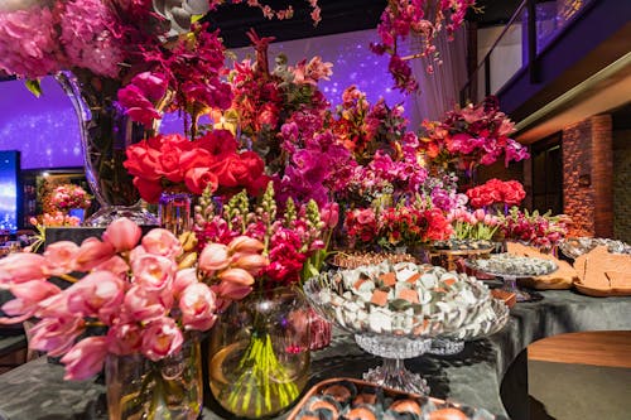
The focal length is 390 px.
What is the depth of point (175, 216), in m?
0.773
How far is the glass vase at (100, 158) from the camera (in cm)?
80.8
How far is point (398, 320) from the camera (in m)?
0.647
